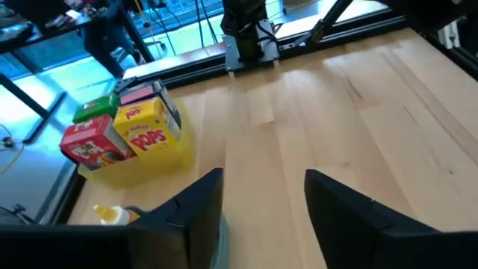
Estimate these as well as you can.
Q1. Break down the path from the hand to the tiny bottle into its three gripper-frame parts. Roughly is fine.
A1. It needs 6 inches left, 5 inches down and 5 inches forward.

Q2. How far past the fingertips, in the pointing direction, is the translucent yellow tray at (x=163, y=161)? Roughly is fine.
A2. About 10 inches along the axis.

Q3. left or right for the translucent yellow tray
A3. Going by the photo, left.

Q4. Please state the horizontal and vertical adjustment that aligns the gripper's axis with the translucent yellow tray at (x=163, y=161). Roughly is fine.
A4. To line the gripper up with the translucent yellow tray at (x=163, y=161) in its own frame, it should move 6 inches left and 5 inches down.

